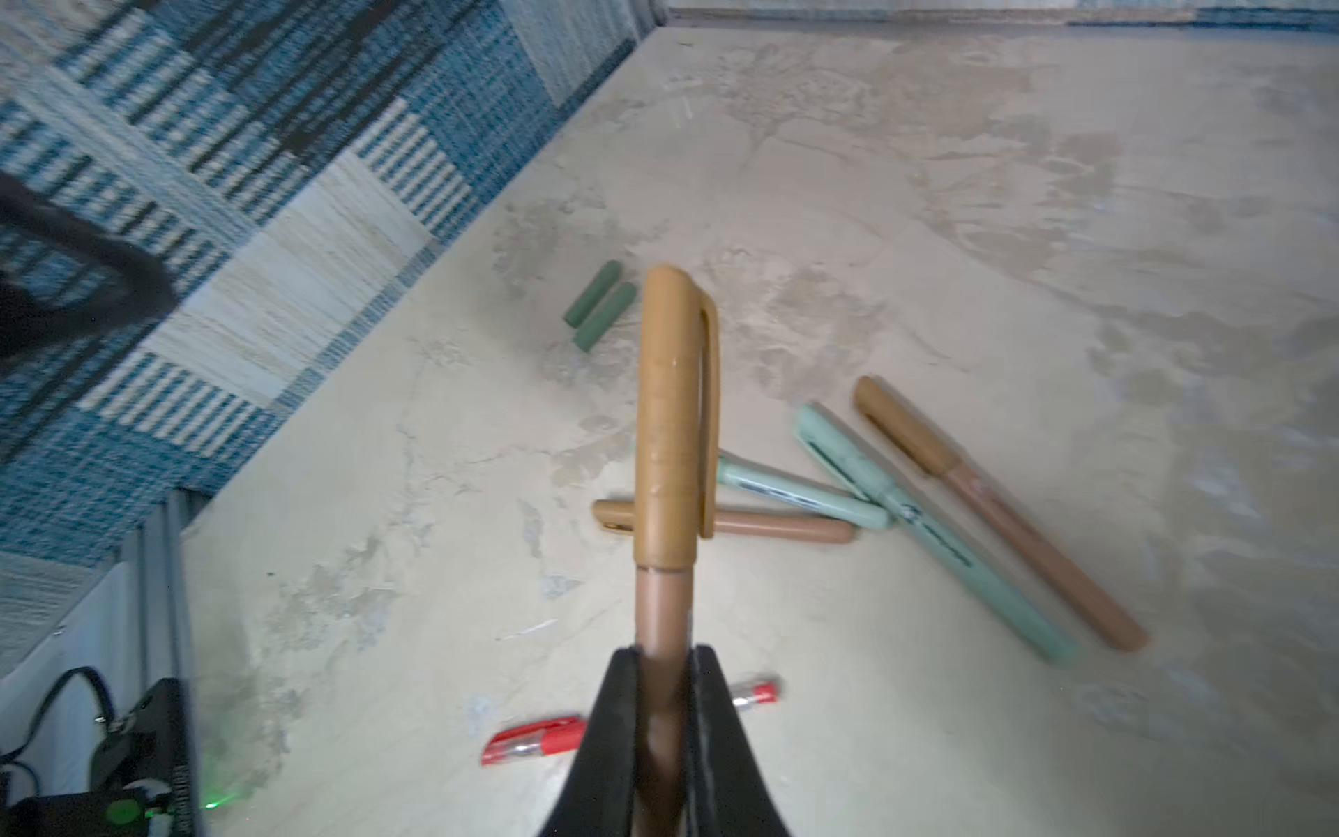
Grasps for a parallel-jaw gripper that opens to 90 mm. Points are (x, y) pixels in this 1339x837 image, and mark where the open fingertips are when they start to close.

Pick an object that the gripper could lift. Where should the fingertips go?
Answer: [[470, 755], [605, 732]]

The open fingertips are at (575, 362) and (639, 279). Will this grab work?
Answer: Yes

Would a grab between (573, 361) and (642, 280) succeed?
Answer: Yes

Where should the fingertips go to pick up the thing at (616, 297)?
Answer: [[575, 361], [642, 280]]

